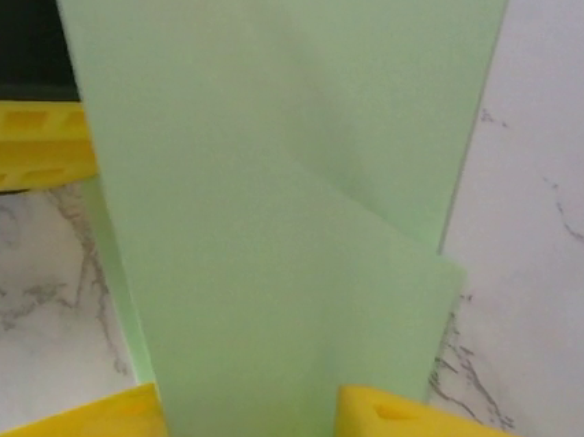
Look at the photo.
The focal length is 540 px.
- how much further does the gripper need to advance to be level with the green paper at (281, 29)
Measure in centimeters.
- The green paper at (281, 29) is 6.7 centimeters ahead.
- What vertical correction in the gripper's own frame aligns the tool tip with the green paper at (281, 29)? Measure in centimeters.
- You'd move 5.5 centimeters up.
